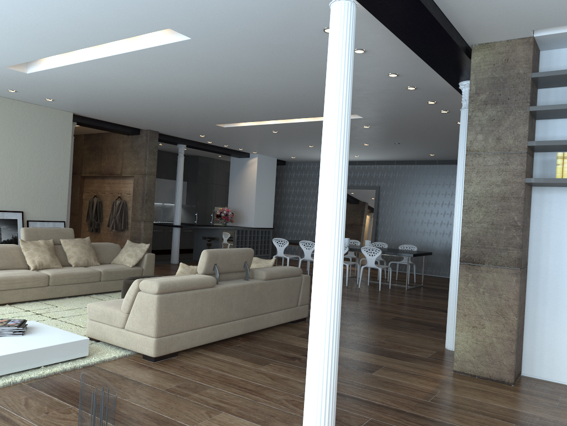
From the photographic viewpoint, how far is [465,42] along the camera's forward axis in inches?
175

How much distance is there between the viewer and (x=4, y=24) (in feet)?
15.3

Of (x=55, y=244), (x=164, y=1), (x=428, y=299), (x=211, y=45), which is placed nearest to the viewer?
(x=164, y=1)

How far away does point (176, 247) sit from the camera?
39.1ft

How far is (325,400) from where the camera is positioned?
282 cm

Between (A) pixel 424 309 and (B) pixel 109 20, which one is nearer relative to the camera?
(B) pixel 109 20

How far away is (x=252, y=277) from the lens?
221 inches

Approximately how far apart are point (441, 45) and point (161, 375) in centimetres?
364

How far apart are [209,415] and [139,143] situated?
844cm

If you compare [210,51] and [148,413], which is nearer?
[148,413]

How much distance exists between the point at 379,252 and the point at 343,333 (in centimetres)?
391

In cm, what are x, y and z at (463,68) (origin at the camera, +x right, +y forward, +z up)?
(178, 486, 143)

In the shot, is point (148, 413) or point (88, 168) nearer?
point (148, 413)

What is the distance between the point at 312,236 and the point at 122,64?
9715 millimetres

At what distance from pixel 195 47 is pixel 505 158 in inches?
125

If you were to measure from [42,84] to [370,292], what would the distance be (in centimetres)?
642

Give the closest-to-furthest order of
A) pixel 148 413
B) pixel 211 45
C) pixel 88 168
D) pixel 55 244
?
pixel 148 413
pixel 211 45
pixel 55 244
pixel 88 168

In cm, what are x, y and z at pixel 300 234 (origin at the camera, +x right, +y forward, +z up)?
(52, 1501, -65)

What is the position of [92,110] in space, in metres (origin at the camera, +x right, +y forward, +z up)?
(-3.42, 8.78, 1.83)

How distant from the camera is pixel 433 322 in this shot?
6707mm

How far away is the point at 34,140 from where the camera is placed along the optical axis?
8505mm

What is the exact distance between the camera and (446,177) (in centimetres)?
1260

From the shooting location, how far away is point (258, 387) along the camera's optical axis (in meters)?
3.81
